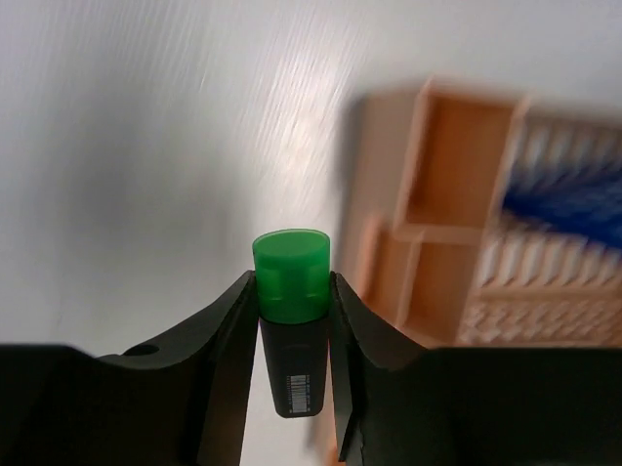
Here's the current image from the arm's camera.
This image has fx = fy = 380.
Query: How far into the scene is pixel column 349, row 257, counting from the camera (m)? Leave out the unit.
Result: 0.303
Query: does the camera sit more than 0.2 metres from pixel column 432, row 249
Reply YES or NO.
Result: YES.
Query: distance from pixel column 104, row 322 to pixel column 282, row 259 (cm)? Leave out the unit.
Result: 22.1
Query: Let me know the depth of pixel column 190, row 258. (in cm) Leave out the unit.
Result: 28.1
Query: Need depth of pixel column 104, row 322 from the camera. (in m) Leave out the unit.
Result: 0.281
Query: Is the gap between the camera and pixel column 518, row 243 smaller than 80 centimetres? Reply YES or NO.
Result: YES.
